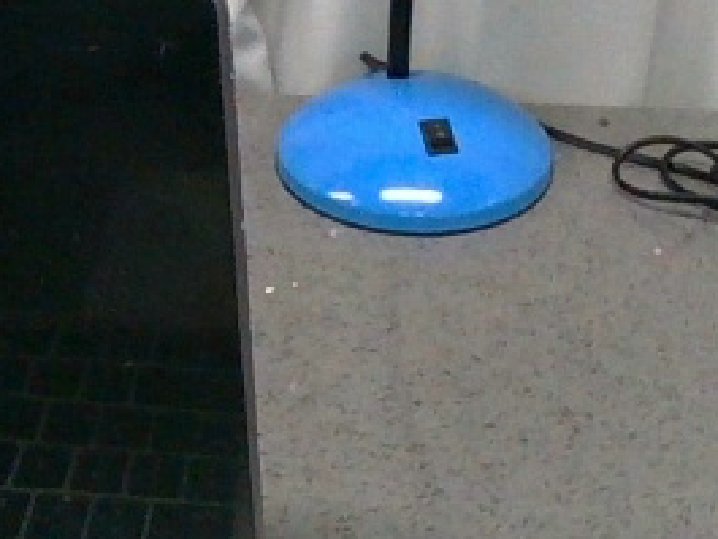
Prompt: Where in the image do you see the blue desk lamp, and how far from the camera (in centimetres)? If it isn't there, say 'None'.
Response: (415, 147), 53.9 centimeters

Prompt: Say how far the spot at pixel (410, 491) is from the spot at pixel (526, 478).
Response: ~4.3 centimeters

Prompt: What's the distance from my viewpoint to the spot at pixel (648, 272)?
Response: ~50.3 centimeters

